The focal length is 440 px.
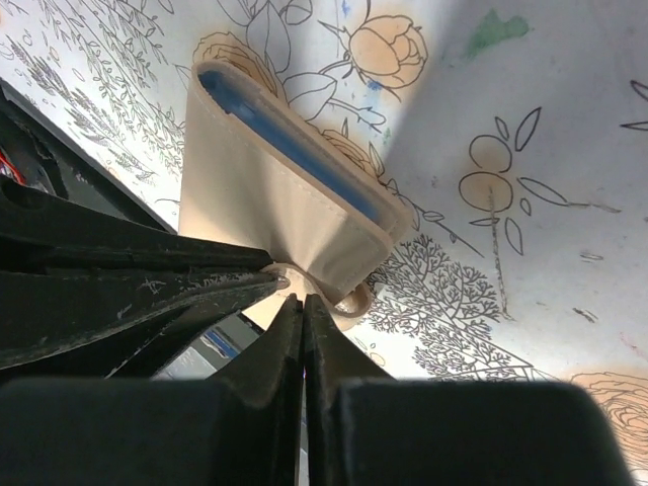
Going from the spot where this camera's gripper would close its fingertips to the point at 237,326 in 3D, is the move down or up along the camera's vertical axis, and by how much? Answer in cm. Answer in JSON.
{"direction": "down", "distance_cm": 3.2}

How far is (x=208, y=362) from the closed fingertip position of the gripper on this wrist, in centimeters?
23.9

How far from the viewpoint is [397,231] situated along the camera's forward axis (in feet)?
0.417

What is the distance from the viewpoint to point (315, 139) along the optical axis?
4.89 inches

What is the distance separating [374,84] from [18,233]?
8.4cm

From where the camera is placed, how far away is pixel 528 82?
0.084 metres

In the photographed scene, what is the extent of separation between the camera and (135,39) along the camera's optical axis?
0.151 meters

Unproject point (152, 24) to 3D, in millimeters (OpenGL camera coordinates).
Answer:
(-56, 71, -140)

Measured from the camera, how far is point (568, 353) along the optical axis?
0.119 m

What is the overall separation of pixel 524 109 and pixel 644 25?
2.2cm

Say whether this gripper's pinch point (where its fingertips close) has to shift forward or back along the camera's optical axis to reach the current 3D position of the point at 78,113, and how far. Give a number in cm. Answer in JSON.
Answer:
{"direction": "forward", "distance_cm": 7.3}

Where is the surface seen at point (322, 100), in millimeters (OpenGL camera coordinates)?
(-1, 38, -117)

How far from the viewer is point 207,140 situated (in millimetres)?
133

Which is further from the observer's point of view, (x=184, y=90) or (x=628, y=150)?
(x=184, y=90)

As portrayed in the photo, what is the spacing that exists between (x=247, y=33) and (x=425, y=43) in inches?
2.07

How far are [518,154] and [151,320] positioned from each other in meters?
0.102

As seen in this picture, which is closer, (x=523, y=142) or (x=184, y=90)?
(x=523, y=142)

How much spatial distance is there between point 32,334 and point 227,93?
0.267ft

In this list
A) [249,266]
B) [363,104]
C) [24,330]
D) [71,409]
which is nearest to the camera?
[71,409]

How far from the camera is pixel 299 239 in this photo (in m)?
0.137

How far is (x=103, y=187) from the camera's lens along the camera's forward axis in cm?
26.6

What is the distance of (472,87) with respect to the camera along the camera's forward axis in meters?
0.091

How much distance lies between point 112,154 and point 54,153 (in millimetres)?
93

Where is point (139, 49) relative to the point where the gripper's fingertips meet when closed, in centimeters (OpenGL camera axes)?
(-5.9, 8.9, -0.4)

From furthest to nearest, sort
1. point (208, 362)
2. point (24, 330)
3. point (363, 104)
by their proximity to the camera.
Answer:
point (208, 362) → point (363, 104) → point (24, 330)

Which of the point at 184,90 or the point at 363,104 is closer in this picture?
the point at 363,104

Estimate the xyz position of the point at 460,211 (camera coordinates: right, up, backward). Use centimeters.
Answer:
(3.4, 0.8, -11.2)
